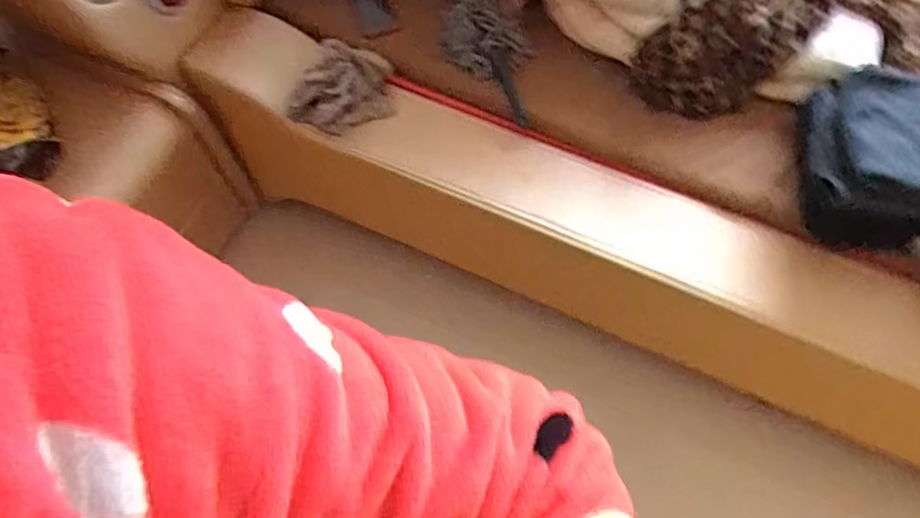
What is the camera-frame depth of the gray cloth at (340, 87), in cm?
127.5
